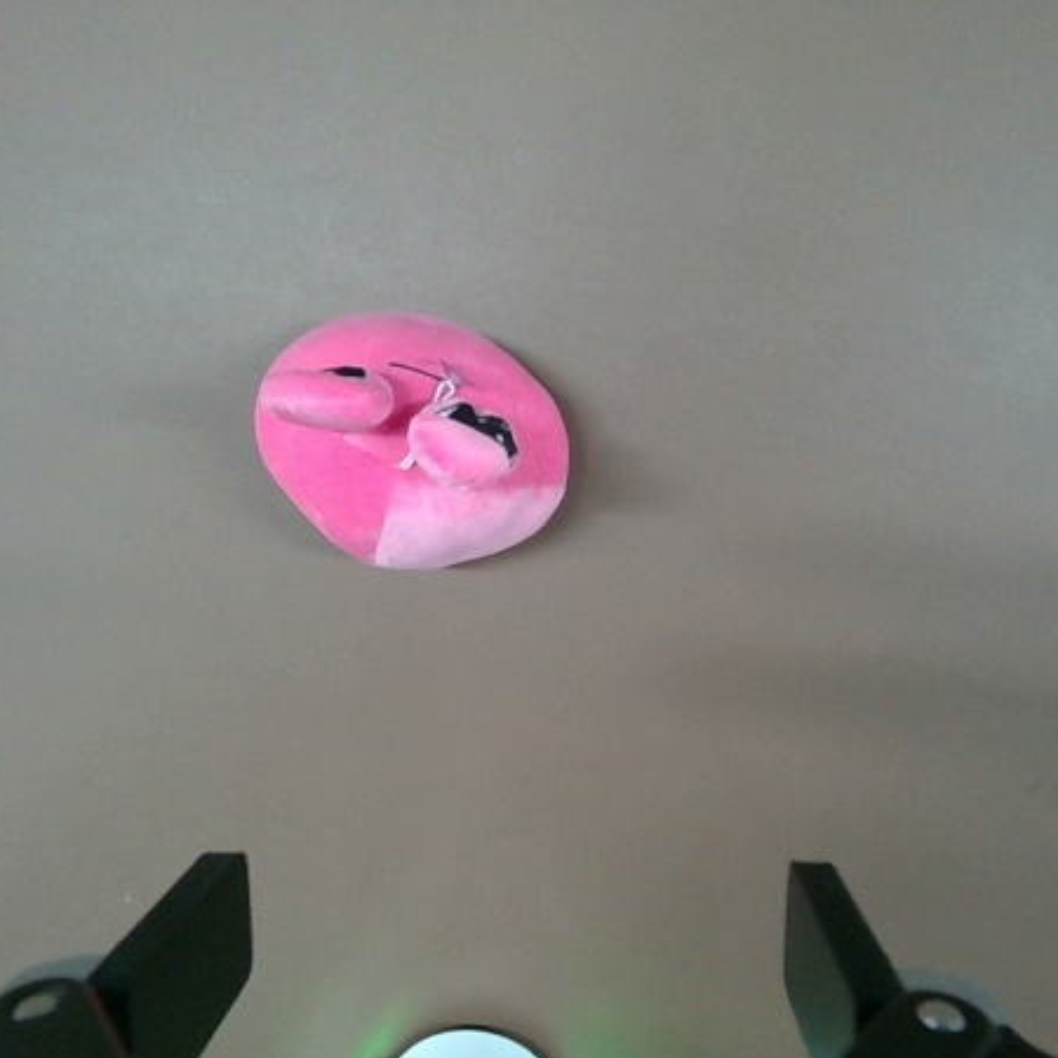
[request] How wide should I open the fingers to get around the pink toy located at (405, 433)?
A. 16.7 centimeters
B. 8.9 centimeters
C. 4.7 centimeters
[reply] A
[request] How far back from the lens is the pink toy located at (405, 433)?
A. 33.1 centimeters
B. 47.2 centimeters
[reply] B
